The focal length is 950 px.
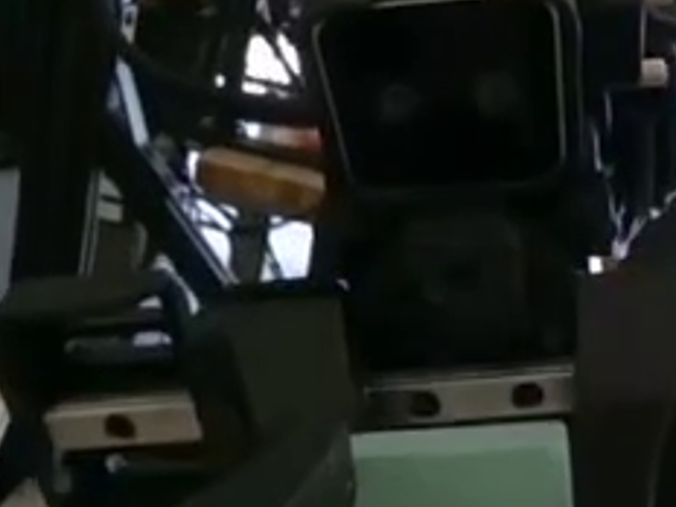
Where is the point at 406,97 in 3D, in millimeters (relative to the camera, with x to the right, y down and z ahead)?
(13, -28, 173)

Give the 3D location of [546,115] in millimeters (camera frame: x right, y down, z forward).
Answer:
(38, -25, 171)

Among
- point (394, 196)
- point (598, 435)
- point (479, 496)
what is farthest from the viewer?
point (394, 196)

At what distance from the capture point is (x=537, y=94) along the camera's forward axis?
0.169 metres

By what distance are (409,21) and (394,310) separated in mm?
53

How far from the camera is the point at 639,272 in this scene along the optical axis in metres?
0.151

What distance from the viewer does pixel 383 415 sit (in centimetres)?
17.8

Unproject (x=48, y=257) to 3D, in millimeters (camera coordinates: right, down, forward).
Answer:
(-162, 3, 577)

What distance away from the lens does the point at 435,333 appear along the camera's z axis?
181 millimetres

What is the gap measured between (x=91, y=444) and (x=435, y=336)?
71mm

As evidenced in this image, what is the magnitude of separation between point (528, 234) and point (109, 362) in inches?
3.36

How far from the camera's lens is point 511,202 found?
17.9cm

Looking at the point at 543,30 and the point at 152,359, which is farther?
the point at 152,359

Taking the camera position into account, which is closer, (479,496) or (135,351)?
(479,496)

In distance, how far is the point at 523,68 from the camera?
0.167 metres

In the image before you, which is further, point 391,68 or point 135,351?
point 135,351

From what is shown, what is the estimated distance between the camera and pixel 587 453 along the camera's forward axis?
0.431 feet

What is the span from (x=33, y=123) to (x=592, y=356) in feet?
1.552

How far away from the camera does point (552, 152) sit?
0.175m

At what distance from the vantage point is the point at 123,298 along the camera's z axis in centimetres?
18.9

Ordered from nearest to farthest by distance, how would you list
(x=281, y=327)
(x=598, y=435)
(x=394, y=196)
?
(x=598, y=435)
(x=281, y=327)
(x=394, y=196)

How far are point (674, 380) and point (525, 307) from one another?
42 mm

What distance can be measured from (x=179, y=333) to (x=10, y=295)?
34mm
